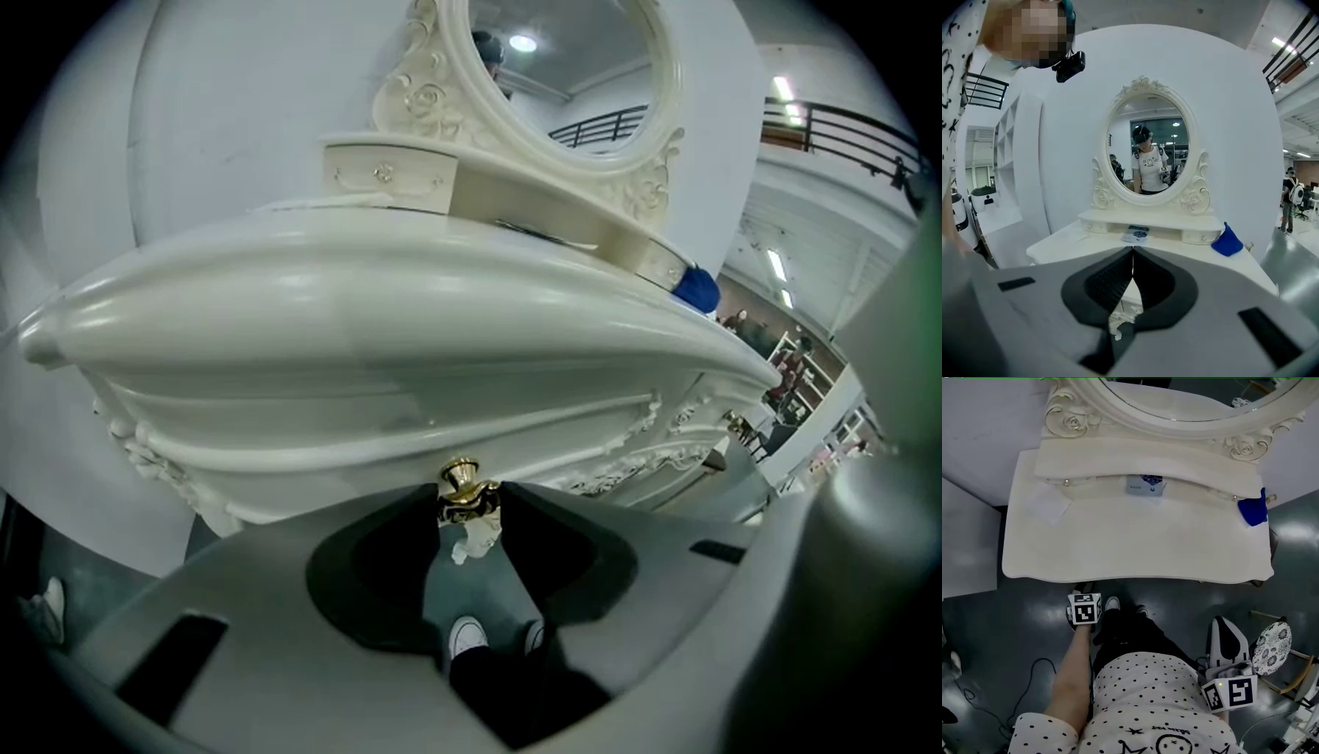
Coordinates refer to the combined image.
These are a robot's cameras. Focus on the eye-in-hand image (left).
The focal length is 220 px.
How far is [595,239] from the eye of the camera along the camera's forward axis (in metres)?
0.39

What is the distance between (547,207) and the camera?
0.34 metres

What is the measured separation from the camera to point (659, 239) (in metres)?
0.31

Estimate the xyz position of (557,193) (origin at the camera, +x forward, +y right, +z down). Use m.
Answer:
(0.281, 0.139, -0.293)

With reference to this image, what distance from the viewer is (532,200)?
0.33 meters

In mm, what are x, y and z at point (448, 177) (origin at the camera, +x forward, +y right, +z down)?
(228, -27, -257)

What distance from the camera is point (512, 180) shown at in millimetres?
270

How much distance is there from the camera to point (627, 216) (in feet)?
0.95

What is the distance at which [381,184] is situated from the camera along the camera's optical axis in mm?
210

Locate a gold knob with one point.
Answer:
[464, 477]

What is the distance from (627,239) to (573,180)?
0.16m

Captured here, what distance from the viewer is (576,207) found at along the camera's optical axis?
0.33 meters

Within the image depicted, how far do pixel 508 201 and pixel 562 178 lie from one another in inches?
4.91
